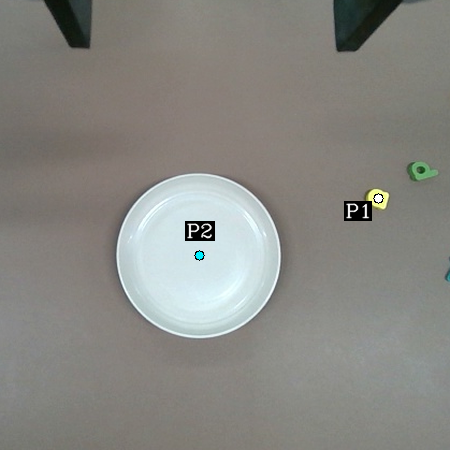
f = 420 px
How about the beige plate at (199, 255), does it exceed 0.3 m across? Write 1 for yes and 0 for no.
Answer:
0
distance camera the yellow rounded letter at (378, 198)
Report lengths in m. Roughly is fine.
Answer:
~0.54 m
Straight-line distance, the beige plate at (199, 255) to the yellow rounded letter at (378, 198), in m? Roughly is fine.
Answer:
~0.25 m
